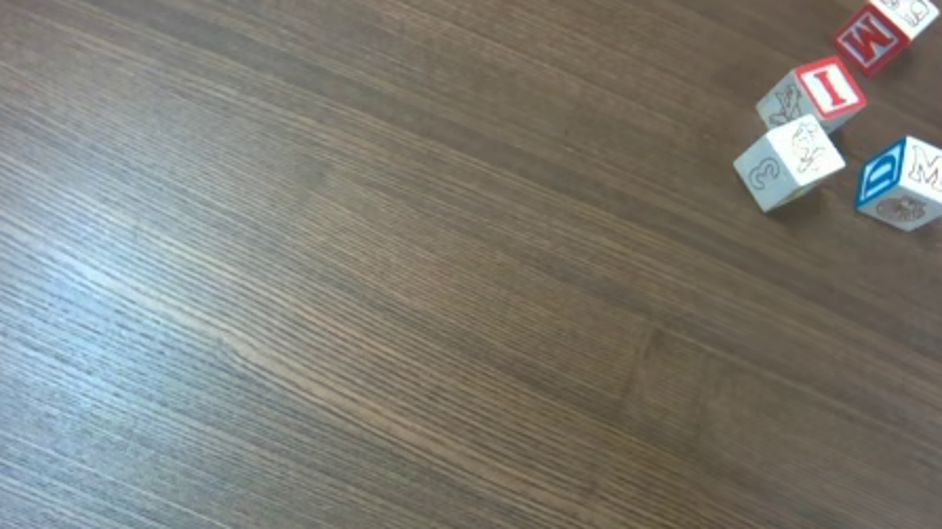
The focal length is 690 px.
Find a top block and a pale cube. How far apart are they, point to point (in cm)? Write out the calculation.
Top block: pixel (900, 11), depth ≈ 35.4 cm
Pale cube: pixel (789, 163), depth ≈ 31.5 cm
Gap in the image plane ≈ 12.0 cm
Depth gap = 35.4 − 31.5 = 3.9 cm
Distance = √(gap in the image plane² + depth gap²) = √(12.0² + 3.9²) = 12.6 cm
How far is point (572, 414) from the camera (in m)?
0.29
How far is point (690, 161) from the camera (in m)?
0.34
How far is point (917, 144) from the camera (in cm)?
32.8
